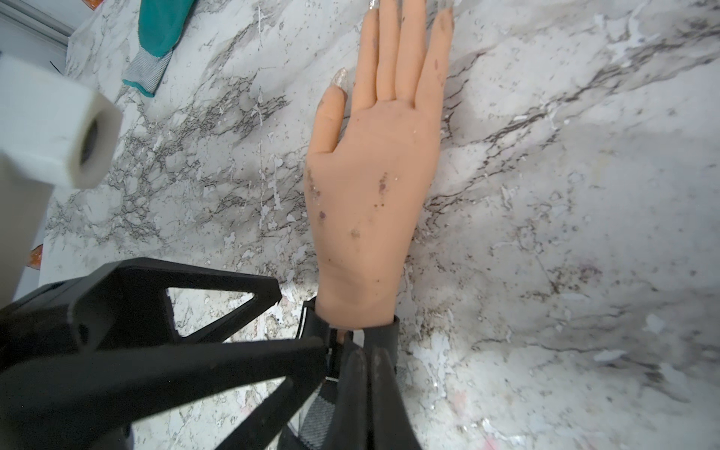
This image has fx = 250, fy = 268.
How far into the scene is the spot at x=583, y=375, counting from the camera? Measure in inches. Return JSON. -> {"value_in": 4.6}
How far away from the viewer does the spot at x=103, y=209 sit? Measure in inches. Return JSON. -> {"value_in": 13.8}
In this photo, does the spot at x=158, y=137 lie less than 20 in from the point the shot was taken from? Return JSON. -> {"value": true}
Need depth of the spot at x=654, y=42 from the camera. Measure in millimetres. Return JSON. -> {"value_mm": 119}
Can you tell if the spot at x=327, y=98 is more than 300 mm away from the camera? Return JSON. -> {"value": false}
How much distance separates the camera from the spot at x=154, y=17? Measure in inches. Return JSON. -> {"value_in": 12.4}
